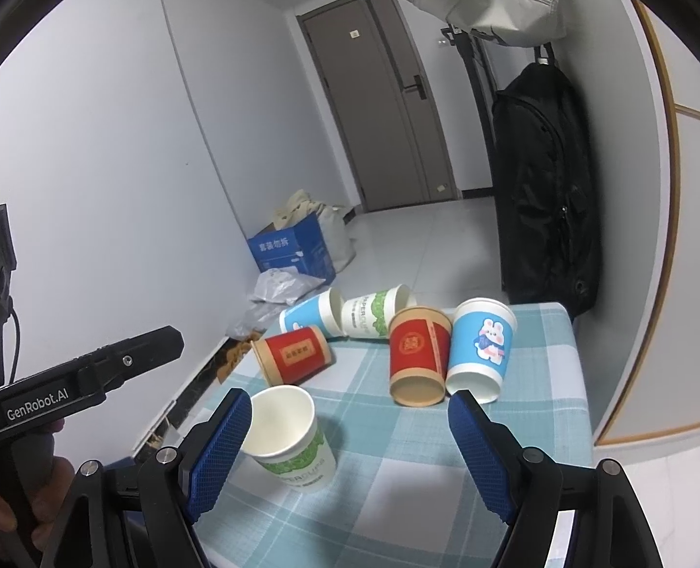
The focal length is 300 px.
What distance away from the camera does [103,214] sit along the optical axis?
0.707 meters

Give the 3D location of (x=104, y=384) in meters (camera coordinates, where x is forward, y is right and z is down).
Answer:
(0.077, -0.090, 0.034)

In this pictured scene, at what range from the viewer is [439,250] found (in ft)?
4.834

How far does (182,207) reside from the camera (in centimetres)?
101.3

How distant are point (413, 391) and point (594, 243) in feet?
1.131

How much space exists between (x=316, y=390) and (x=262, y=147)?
5.027 ft

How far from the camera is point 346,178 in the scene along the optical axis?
238.9 centimetres

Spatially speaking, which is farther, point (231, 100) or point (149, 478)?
point (231, 100)

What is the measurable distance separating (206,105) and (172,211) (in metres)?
0.574

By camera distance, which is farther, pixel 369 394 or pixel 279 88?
pixel 279 88

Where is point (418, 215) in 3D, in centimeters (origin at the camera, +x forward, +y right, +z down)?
(205.4, 48.1, -49.2)

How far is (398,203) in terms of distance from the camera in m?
2.378

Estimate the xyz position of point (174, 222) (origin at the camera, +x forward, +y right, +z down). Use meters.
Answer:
(0.979, -0.658, -0.243)

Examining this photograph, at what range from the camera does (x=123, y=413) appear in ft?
2.292

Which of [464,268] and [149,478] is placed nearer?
[149,478]

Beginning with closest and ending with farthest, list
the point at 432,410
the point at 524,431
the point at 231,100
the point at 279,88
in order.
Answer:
the point at 524,431, the point at 432,410, the point at 231,100, the point at 279,88

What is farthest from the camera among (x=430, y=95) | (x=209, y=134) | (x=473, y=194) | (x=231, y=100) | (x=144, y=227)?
(x=473, y=194)

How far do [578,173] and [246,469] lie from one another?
1.684 ft

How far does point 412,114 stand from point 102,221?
2.061 m

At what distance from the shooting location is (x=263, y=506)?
0.633 ft

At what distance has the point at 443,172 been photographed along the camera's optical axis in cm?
211.7

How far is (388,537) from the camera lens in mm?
150

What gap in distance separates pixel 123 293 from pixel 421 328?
949 millimetres
